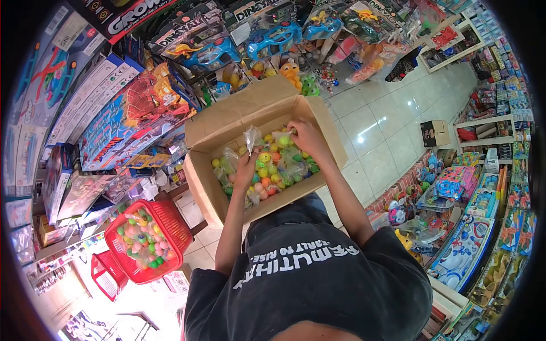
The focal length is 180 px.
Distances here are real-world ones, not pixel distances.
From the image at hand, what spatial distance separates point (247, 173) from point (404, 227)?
1.15m

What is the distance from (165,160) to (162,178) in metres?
0.55

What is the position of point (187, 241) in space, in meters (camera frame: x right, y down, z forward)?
(-0.374, 0.301, 0.647)

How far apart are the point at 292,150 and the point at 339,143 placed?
18.2 centimetres

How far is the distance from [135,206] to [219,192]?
1.121ft

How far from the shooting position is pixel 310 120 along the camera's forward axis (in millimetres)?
537

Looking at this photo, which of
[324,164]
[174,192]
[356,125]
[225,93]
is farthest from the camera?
[356,125]

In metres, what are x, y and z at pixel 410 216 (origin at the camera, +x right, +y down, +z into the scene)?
(1.532, 0.502, 1.470)

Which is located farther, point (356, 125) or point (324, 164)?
point (356, 125)

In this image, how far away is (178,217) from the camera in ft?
2.17

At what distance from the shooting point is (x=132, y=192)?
1169mm

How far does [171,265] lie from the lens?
589mm

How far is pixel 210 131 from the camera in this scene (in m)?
0.50

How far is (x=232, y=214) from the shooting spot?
1.475 feet

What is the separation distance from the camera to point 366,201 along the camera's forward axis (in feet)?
4.88

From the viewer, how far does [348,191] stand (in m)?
0.42

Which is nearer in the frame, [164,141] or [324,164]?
[324,164]

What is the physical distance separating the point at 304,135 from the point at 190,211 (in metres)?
1.35

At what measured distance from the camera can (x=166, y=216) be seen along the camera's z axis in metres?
0.57

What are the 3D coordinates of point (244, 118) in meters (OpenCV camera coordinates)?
(-0.087, -0.158, 0.507)

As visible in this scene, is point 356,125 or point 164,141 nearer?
point 164,141

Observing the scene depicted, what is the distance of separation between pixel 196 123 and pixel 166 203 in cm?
37.2

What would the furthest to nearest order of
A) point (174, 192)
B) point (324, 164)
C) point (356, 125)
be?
point (356, 125) > point (174, 192) > point (324, 164)
